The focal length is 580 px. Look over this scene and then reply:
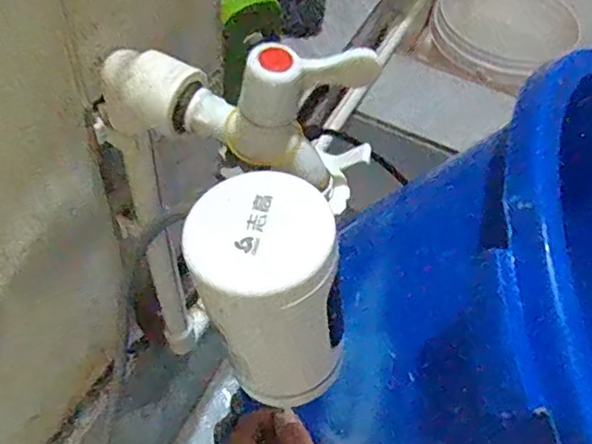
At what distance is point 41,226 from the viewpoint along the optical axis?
31.9 cm

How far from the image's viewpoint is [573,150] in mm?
498

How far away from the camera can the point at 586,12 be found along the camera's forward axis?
44.59 inches

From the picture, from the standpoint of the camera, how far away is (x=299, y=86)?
0.821ft

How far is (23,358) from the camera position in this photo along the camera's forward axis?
36.6 centimetres

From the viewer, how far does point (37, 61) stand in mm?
282

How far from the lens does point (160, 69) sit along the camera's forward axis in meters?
0.281

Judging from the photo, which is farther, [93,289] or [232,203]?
[93,289]

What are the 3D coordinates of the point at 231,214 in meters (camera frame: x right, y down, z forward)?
(-0.026, -0.003, 0.233)

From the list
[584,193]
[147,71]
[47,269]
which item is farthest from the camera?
[584,193]

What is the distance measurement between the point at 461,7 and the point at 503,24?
88 mm

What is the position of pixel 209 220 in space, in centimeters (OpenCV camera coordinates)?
(-3.5, 0.0, 23.3)

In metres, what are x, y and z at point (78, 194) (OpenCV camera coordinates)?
(-0.128, -0.016, 0.339)

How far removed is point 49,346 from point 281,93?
253mm

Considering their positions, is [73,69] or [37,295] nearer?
[73,69]

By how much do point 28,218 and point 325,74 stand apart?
0.177m

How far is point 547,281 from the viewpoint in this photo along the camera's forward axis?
54.1 centimetres

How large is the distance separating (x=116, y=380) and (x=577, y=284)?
423mm

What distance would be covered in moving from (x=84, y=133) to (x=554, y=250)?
42.4 centimetres

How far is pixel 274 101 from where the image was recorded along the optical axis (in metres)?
0.249

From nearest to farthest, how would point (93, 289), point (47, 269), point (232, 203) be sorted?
point (232, 203) → point (47, 269) → point (93, 289)

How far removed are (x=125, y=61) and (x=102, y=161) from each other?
8.3 cm

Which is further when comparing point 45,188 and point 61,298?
point 61,298
